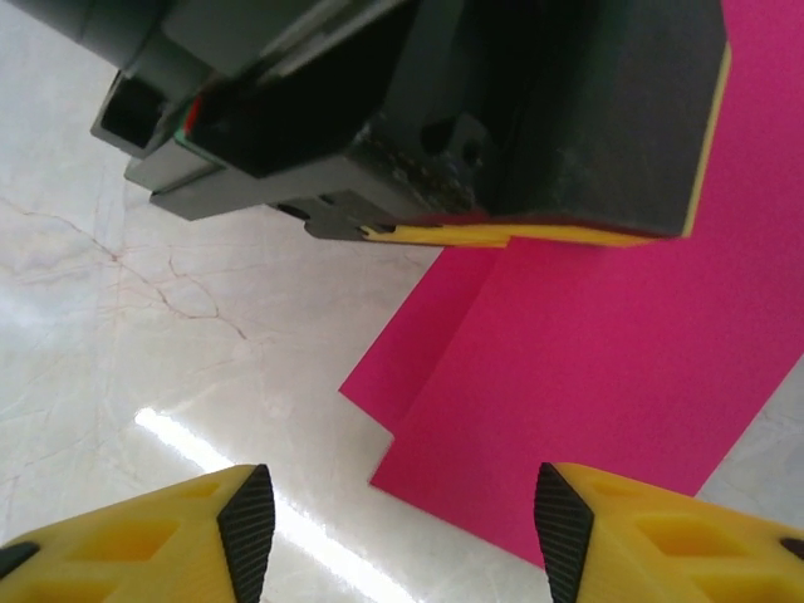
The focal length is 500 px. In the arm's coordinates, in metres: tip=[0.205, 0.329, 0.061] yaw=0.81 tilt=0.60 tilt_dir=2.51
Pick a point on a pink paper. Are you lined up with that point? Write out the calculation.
Pink paper: at (383, 383)
Going straight down, the gripper lands at: (418, 447)
Offset right in the image ≈ -0.009 m
Offset up in the image ≈ 0.019 m
Image right, in the arm's axes = (cos(yaw), sin(yaw)) = (cos(0.81), sin(0.81)) = (0.689, 0.724)
Image up, in the arm's axes = (-sin(yaw), cos(yaw)) = (-0.724, 0.689)
Move = offset right × image right + offset up × image up = -0.009 × (0.689, 0.724) + 0.019 × (-0.724, 0.689) = (-0.020, 0.007) m
New position = tip + move = (0.205, 0.329) + (-0.020, 0.007) = (0.185, 0.336) m
Length of the move = √((-0.020)² + 0.007²) = 0.021 m
Lined up (within 0.02 m)? 0.021 ≥ 0.02, so no
